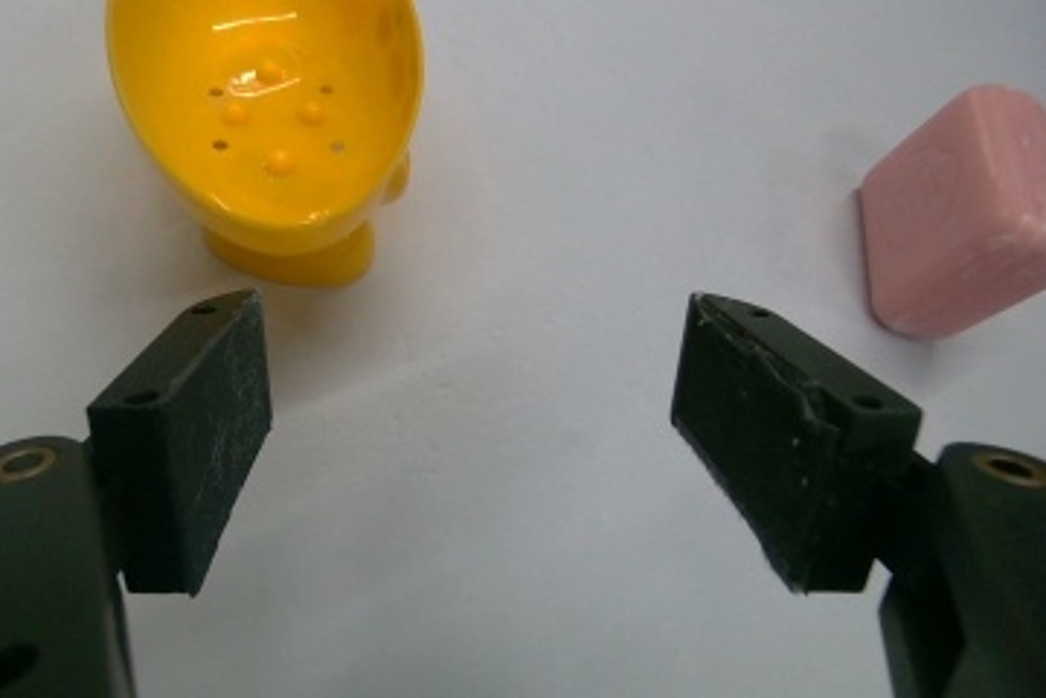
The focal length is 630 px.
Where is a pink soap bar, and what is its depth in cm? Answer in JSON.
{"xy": [957, 187], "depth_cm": 19.9}
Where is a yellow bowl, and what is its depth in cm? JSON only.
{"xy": [268, 85], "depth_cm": 18.6}
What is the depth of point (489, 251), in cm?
20.3
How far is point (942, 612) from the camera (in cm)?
6.3
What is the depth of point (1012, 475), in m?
0.067
